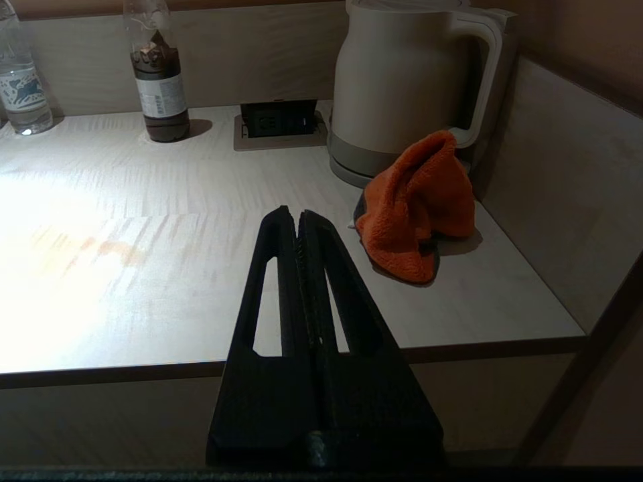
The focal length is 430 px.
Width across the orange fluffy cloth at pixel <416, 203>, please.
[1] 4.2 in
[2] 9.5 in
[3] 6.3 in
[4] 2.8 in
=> [1] 4.2 in
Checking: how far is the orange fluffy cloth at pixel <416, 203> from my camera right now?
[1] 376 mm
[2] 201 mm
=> [1] 376 mm
